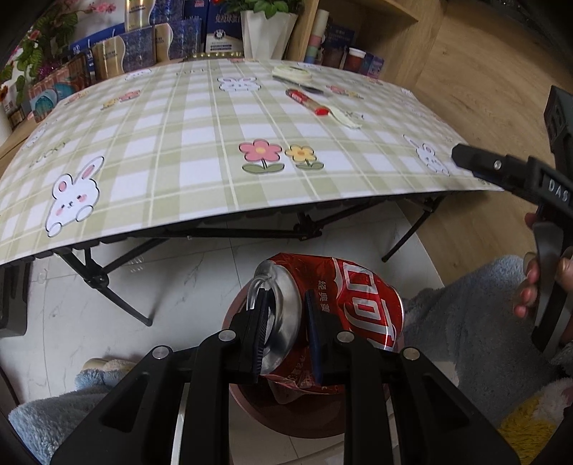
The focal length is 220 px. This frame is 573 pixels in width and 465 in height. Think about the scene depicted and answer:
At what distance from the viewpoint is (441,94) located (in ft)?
1.835

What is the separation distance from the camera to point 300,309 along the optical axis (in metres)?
0.106

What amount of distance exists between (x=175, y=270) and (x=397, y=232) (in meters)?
0.873

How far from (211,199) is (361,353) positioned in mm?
142

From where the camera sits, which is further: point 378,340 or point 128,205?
point 128,205

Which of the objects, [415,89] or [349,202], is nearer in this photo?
[349,202]

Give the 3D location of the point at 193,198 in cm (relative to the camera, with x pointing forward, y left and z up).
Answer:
(15.5, 6.9, 3.0)

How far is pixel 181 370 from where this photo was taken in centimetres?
6.1

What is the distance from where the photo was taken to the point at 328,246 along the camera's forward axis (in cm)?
76.7

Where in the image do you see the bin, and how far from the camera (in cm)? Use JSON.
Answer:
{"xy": [247, 401], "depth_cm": 20.2}

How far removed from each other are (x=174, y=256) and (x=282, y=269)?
62.4 cm

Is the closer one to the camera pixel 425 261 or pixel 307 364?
pixel 307 364

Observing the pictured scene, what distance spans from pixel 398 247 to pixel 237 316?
727mm

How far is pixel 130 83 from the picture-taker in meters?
0.301

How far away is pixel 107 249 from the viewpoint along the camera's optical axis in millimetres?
583

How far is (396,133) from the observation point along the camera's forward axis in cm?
30.6

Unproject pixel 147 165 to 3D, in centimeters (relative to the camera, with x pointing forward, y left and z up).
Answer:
(16.8, 12.8, 6.7)

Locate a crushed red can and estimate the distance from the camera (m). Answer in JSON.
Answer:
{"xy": [344, 300], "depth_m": 0.126}

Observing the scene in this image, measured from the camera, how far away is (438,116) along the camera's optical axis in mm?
554
